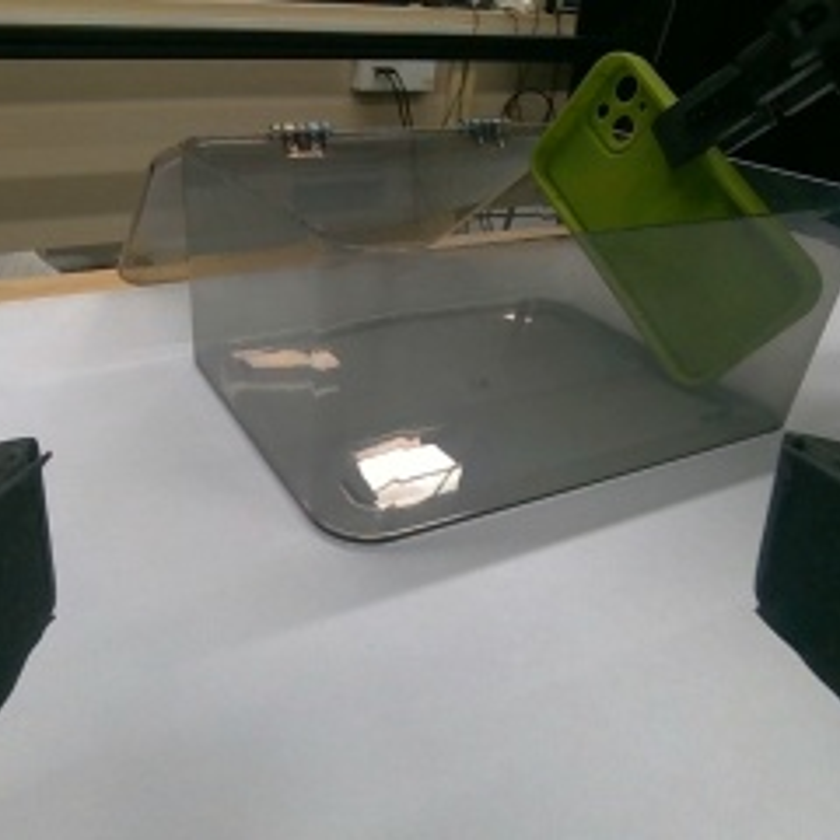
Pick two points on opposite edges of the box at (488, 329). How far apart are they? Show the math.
Real size ≈ 25.3 cm
Opposite edges: (195, 335), (825, 323)
Size in pixels = √((825 − 195)² + (335 − 323)²) = 630 px
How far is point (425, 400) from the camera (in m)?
0.224
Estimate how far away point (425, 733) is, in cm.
18.5
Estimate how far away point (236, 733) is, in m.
0.183
